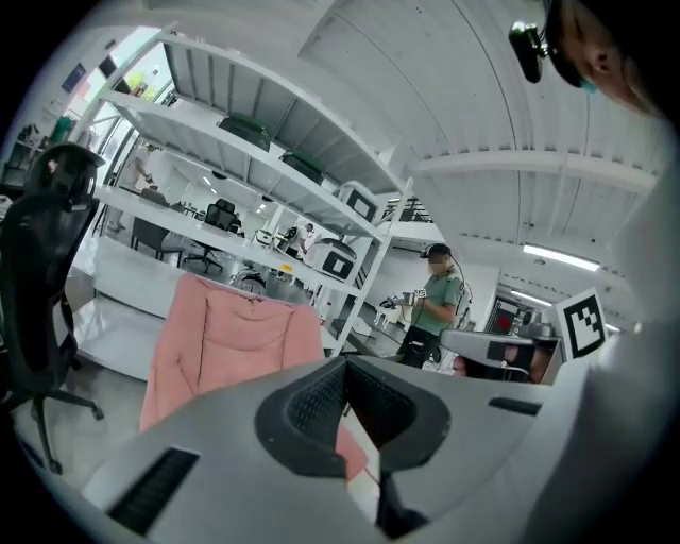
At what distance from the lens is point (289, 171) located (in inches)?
25.96

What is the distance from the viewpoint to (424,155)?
1866 mm

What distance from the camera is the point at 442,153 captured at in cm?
167.3

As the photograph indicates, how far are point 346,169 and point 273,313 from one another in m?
1.221

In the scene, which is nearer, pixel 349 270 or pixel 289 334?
pixel 289 334

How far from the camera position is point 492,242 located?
9.764 ft

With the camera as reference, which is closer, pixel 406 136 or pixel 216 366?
pixel 216 366

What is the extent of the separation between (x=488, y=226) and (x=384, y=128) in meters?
2.850

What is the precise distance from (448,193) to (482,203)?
2.084 ft

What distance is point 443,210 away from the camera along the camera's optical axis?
9.549 feet

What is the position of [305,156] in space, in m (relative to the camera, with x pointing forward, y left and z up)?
(0.870, 0.262, 0.749)

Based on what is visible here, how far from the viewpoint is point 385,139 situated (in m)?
1.630

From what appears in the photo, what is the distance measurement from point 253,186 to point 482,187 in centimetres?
302.8

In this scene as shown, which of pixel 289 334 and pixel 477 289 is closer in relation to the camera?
pixel 289 334

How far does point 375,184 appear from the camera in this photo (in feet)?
4.060

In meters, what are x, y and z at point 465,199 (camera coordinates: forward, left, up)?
(2.338, -2.140, 1.352)

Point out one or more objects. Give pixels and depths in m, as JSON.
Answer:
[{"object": "pink seat", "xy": [228, 335], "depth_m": 0.527}]

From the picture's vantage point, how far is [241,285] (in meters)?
1.312
